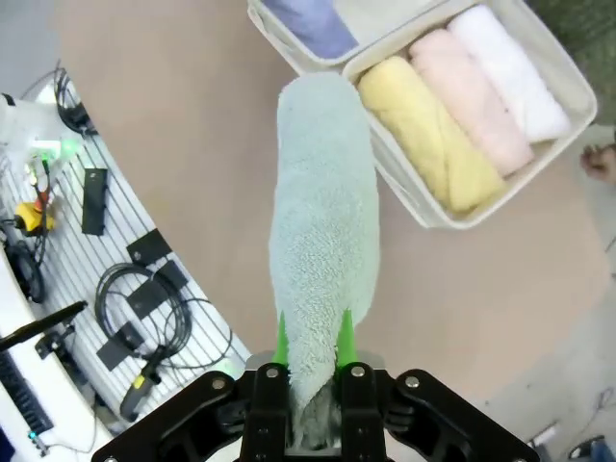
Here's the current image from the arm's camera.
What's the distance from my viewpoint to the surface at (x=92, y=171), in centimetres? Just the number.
66.2
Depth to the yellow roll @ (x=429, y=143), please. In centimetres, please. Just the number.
39.7
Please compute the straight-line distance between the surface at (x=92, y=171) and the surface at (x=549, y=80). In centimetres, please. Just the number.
86.5
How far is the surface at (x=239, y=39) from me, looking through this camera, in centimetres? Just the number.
47.8
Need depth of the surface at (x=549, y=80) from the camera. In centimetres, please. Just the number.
36.5
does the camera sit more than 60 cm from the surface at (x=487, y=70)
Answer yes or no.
No
